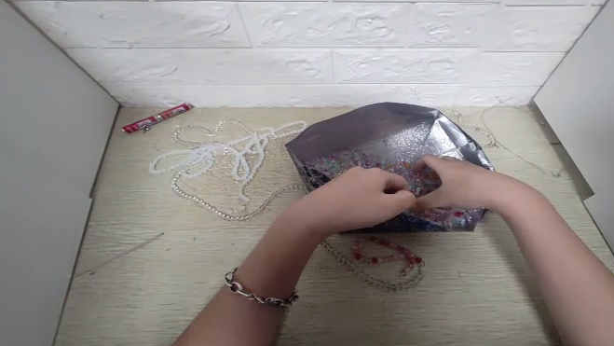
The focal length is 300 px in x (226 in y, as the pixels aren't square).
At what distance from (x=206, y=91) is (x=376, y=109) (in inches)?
10.90

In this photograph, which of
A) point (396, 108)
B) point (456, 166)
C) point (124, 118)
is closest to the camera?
point (456, 166)

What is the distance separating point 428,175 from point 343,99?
0.689 ft

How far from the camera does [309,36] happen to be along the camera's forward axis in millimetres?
342

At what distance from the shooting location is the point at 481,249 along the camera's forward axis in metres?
0.30

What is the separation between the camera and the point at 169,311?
32.3cm

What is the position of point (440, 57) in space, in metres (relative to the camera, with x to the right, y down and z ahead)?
(0.178, -0.206, 0.351)

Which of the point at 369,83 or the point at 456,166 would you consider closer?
the point at 456,166

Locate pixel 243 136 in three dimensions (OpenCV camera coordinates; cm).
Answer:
(-8.8, -7.1, 44.1)

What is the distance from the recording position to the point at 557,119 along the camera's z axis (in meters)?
0.34

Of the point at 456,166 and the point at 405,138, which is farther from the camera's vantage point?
the point at 405,138

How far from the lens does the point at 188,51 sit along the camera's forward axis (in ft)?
1.29

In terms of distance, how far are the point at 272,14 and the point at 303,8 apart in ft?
0.12

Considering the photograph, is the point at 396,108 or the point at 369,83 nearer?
the point at 396,108

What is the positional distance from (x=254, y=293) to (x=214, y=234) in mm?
143

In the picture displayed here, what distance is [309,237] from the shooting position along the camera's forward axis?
23.3cm

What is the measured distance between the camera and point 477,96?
0.42m

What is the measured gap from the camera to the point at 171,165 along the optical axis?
42.4 cm

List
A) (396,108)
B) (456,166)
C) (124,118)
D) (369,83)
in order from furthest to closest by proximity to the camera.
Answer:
1. (124,118)
2. (369,83)
3. (396,108)
4. (456,166)

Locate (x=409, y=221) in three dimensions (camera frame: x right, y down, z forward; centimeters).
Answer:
(10.0, 6.2, 29.1)

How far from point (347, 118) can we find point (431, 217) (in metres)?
0.17

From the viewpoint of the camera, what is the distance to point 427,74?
0.38 meters

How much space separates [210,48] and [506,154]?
0.44 meters
